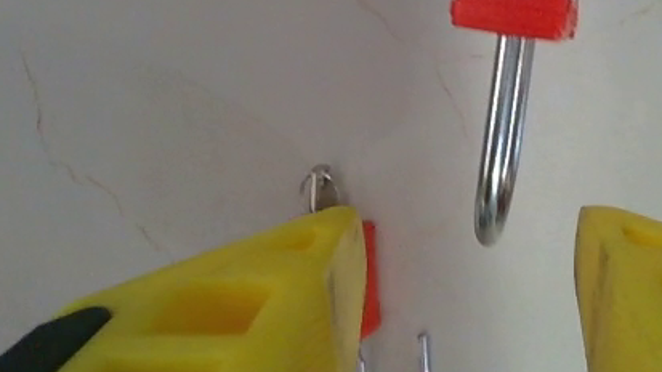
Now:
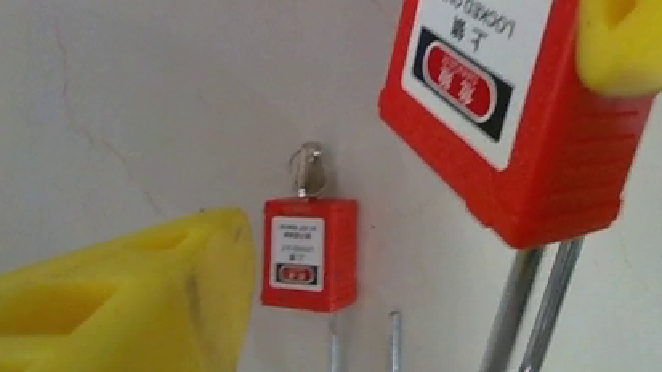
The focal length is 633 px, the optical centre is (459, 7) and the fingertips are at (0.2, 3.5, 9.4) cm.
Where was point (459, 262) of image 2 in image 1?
[489, 277]
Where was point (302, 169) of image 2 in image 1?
[313, 193]
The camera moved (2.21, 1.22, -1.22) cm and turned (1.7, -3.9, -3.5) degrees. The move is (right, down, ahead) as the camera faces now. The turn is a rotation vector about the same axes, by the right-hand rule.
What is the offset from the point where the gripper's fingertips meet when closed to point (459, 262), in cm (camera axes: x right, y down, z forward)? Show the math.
Match in image 1: (489, 277)
Lens distortion: small
Without the rotation = (489, 277) rotated by (-1.7, 3.9, 3.5) degrees = (516, 304)
Parallax in x = 516 - 459 = 57 px
Pixels from centre = 516 - 459 = 57 px
Depth = (focal length × move right - pixels from centre × move ahead) / parallax = (633 × 2.21 - 57 × (-1.22)) / 57 = (1398.93 - (-69.54)) / 57 = 1468.47 / 57 = 25.8 cm
Right of the camera = (x - centre x) × depth / focal length = (459 - 459) × 25.8 / 633 = 0.0 cm
Down from the camera = (y - centre y) × depth / focal length = (262 - 7) × 25.8 / 633 = 10.4 cm
From the fingertips = (right, down, depth) - fingertips = (0.0, 10.4, 25.8) - (0.2, 3.5, 9.4) = (-0.2, 6.9, 16.4) cm
Is that point where the fingertips would close? no
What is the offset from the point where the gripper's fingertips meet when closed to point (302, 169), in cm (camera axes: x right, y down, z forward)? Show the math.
Match in image 1: (313, 193)
Lens distortion: small
Without the rotation = (313, 193) rotated by (-1.7, 3.9, 3.5) degrees = (345, 203)
Parallax in x = 345 - 302 = 43 px
Pixels from centre = 345 - 459 = -114 px
Depth = (focal length × move right - pixels from centre × move ahead) / parallax = (633 × 2.21 - (-114) × (-1.22)) / 43 = (1398.93 - 139.08) / 43 = 1259.85 / 43 = 29.3 cm
Right of the camera = (x - centre x) × depth / focal length = (302 - 459) × 29.3 / 633 = -7.3 cm
Down from the camera = (y - centre y) × depth / focal length = (169 - 7) × 29.3 / 633 = 7.5 cm
From the fingertips = (right, down, depth) - fingertips = (-7.3, 7.5, 29.3) - (0.2, 3.5, 9.4) = (-7.5, 4.0, 19.9) cm
Is that point where the fingertips would close? no
